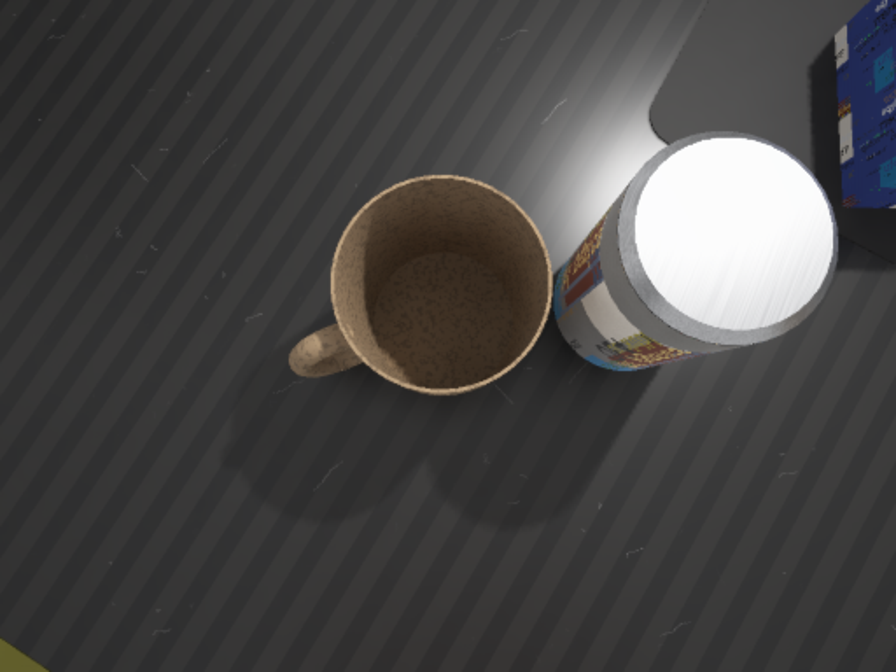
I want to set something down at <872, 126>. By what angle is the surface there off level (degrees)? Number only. 90
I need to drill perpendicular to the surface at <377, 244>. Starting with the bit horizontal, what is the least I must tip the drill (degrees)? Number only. 1
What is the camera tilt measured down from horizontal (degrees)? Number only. 83
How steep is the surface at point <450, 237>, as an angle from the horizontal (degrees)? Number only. 87
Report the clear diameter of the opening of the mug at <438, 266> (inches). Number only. 2.9
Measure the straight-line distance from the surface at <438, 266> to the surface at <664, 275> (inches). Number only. 5.6
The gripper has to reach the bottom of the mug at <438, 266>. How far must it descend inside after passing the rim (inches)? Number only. 3.6
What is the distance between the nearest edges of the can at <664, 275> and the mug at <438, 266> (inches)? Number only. 0.6
